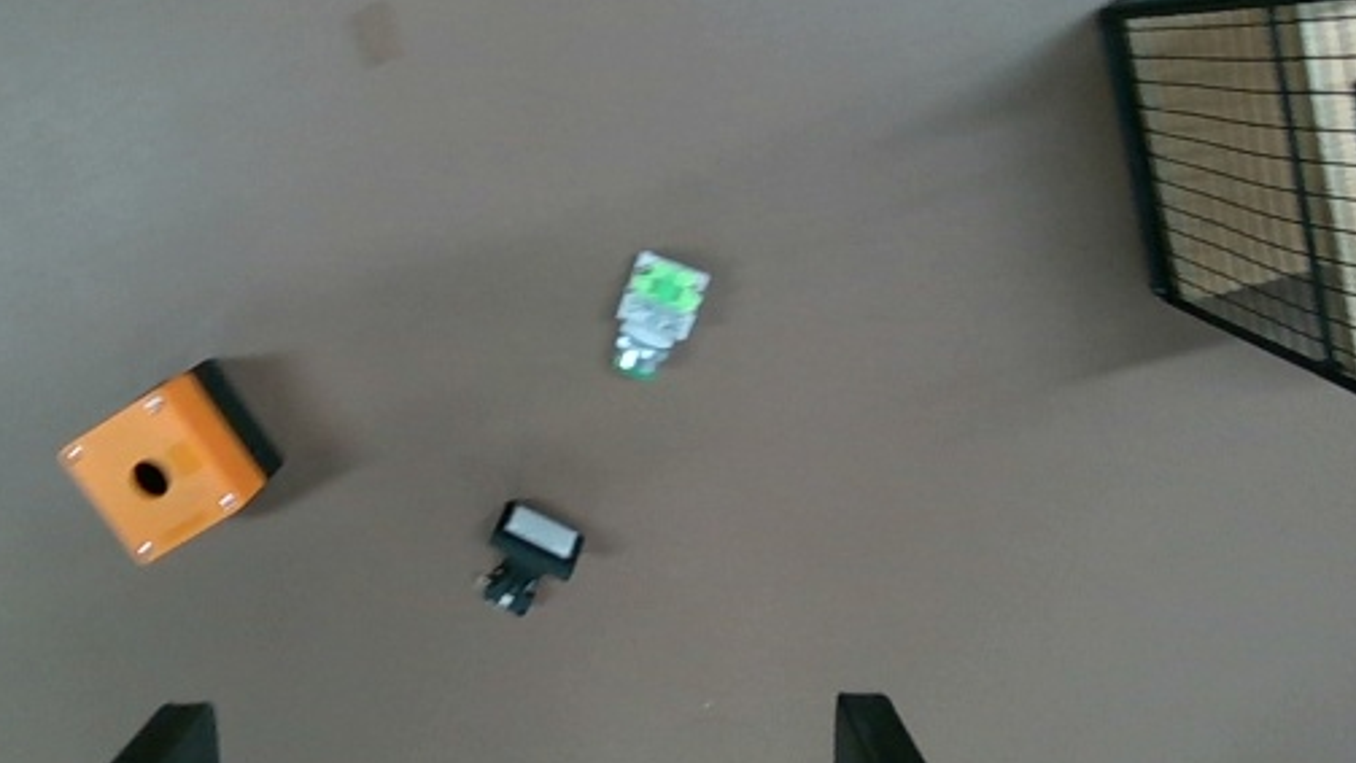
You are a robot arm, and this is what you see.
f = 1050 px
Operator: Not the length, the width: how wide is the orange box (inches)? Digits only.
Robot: 3.6
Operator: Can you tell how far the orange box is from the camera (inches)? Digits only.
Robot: 21.6
